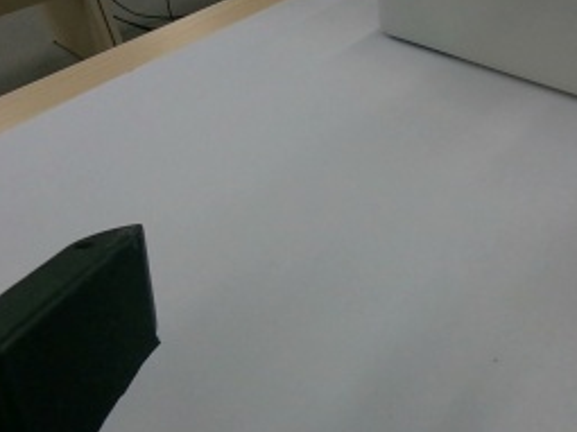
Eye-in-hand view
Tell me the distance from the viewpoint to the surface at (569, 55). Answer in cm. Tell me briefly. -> Close to 31.0 cm.
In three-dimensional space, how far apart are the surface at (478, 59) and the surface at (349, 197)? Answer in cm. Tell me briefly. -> Straight line: 17.5 cm.
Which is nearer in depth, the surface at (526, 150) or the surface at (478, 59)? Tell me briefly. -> That would be the surface at (526, 150).
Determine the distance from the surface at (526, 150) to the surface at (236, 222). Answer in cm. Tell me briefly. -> Around 18.8 cm.
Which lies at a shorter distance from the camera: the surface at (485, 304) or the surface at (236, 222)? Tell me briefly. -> It's the surface at (485, 304).
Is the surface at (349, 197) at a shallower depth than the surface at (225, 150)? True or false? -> True
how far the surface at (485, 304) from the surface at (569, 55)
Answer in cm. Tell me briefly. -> Around 19.9 cm.
